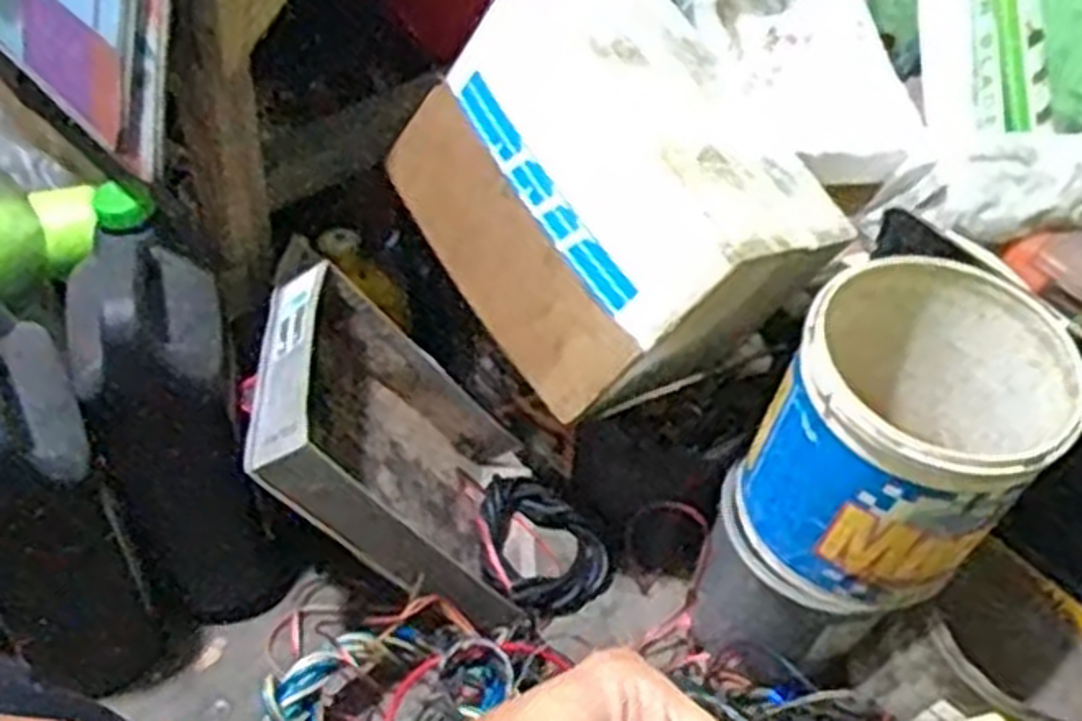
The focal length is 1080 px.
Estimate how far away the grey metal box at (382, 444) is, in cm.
94.2
